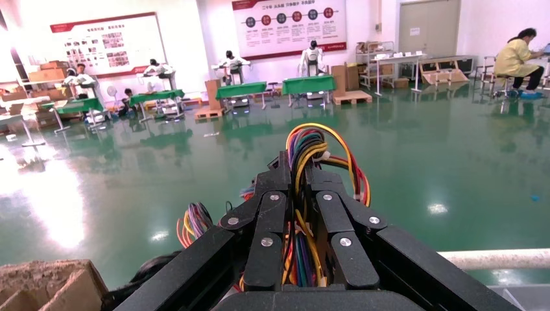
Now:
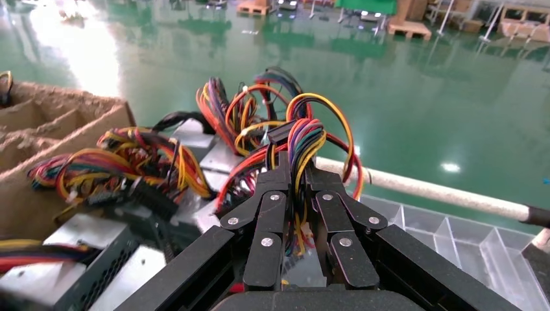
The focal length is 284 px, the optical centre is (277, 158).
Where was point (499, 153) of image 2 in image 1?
[476, 183]
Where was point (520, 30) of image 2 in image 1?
[440, 77]
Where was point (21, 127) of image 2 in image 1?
out of view
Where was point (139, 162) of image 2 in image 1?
out of view
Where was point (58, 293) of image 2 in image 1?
out of view
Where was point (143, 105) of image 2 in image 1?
[114, 233]
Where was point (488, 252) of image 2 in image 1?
out of view
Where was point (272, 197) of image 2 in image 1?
on the gripper
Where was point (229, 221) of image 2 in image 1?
on the gripper
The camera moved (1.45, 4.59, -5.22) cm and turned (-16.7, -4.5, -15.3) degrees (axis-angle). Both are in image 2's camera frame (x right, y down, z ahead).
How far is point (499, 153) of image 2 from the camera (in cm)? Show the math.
Same point in image 1: (476, 183)
Lens distortion: small
With the camera's turn undone = (476, 183) rotated by (16.7, 4.5, 15.3) degrees = (505, 157)
Parallax in x = 505 - 499 = 6 px, too small to triangulate
Depth ≈ 238.9 cm
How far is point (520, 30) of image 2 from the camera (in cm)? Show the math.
Same point in image 1: (440, 77)
Lens distortion: small
With the camera's turn undone = (440, 77) rotated by (16.7, 4.5, 15.3) degrees = (524, 31)
Parallax in x = 524 - 520 = 4 px, too small to triangulate
Depth ≈ 575.6 cm
